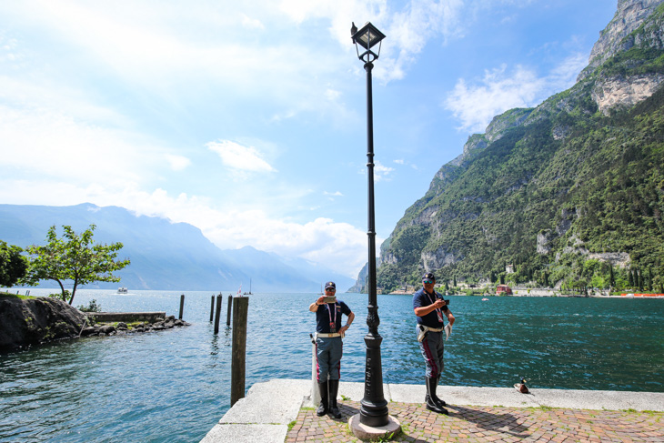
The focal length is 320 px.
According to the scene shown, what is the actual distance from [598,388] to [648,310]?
5926cm

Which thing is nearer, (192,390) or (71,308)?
(192,390)

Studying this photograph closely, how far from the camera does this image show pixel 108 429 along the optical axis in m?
8.05

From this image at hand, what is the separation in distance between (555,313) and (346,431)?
190ft

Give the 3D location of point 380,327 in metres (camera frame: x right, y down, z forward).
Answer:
(5.12, 11.20, 33.16)

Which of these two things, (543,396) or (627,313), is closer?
(543,396)

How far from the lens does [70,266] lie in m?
26.5

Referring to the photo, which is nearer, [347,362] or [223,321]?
[347,362]

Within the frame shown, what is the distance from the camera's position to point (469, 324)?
36.2 metres

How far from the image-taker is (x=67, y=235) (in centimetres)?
2788

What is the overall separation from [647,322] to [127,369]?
49.4 meters

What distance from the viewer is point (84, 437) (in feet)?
24.7

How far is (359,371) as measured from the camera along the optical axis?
13945 mm

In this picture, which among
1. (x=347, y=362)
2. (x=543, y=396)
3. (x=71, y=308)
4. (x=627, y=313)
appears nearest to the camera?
(x=543, y=396)

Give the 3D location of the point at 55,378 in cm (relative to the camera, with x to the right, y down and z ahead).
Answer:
(-1081, 616, 1234)

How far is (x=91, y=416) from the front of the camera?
8.88 meters

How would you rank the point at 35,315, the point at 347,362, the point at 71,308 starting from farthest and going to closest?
the point at 71,308
the point at 35,315
the point at 347,362

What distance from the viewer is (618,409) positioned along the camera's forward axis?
584 centimetres

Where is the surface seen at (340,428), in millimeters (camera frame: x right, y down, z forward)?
(136, 3264, 4957)

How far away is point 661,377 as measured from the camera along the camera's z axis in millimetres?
13031

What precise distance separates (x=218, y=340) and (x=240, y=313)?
1825 centimetres

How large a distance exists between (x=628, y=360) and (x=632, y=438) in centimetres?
1687

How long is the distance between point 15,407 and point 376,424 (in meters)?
11.1
